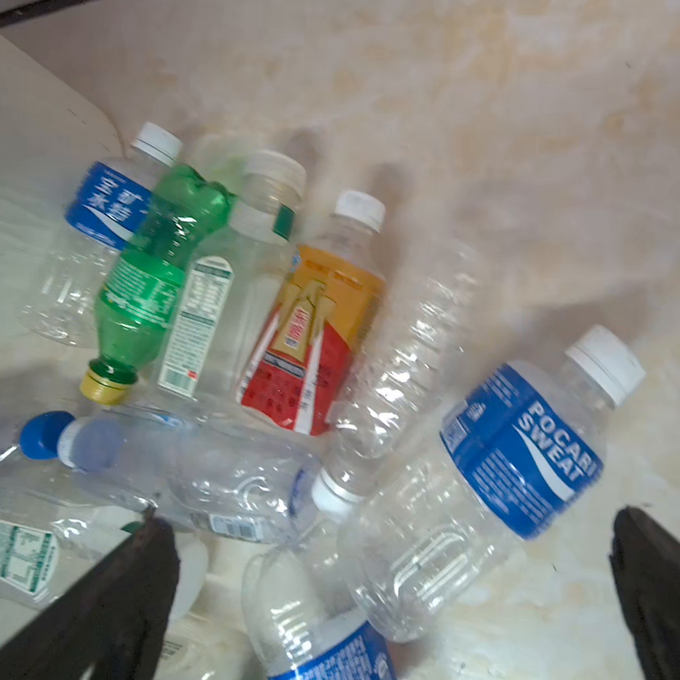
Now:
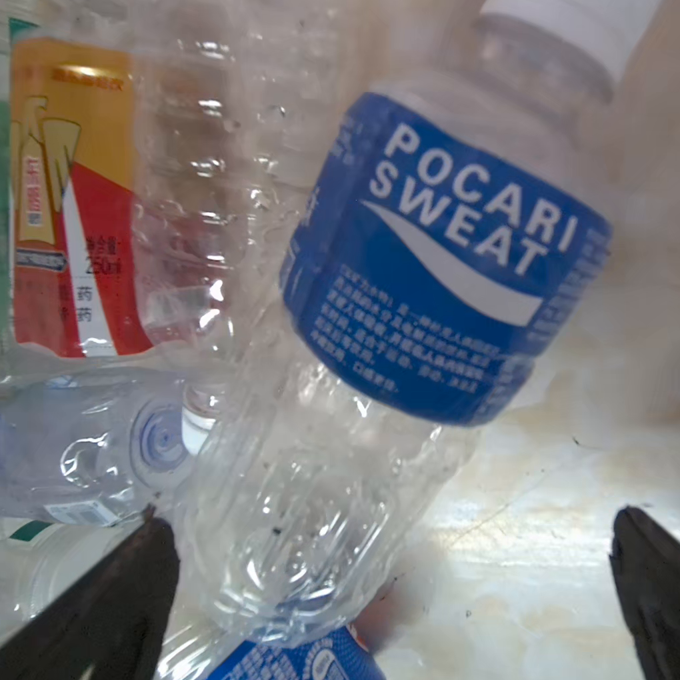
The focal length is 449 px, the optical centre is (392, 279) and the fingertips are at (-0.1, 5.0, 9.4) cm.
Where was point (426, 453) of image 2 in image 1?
[501, 547]
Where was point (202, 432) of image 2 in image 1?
[335, 496]
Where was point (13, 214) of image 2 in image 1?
[272, 332]
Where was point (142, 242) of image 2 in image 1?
[366, 385]
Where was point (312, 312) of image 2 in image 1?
[475, 463]
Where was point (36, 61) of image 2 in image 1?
[329, 266]
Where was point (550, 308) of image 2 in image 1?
[575, 496]
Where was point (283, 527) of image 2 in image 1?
[422, 564]
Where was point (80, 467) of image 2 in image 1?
[250, 495]
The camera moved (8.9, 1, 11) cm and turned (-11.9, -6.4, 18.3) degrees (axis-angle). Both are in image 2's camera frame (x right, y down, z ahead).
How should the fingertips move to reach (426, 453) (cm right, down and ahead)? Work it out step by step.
Same point in image 1: (501, 547)
Lens distortion: small
Corrected for the turn = (501, 547) rotated by (11.9, 6.4, -18.3) degrees = (605, 391)
Parallax in x = 605 - 426 = 179 px
Pixels from centre = 605 - 392 = 213 px
Depth = (focal length * move right - pixels from centre * move ahead) / parallax = (449 * 8.9 - 213 * 11) / 179 = (3996.1 - 2343) / 179 = 1653.1 / 179 = 9.2 cm
Right of the camera ≈ 0.7 cm
Down from the camera ≈ 3.4 cm
Offset = (right, down, depth) - fingertips = (0.7, 3.4, 9.2) - (-0.1, 5.0, 9.4) = (0.8, -1.6, -0.2) cm
Between the fingers? maybe
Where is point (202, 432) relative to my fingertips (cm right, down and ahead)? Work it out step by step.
Same point in image 1: (335, 496)
Lens distortion: small
Corrected for the turn = (335, 496) rotated by (11.9, 6.4, -18.3) degrees = (439, 390)
Parallax in x = 439 - 202 = 237 px
Pixels from centre = 439 - 392 = 47 px
Depth = (focal length * move right - pixels from centre * move ahead) / parallax = (449 * 8.9 - 47 * 11) / 237 = (3996.1 - 517) / 237 = 3479.1 / 237 = 14.7 cm
Right of the camera ≈ -6.2 cm
Down from the camera ≈ 4.7 cm
Offset = (right, down, depth) - fingertips = (-6.2, 4.7, 14.7) - (-0.1, 5.0, 9.4) = (-6.1, -0.3, 5.3) cm
Between the fingers? no
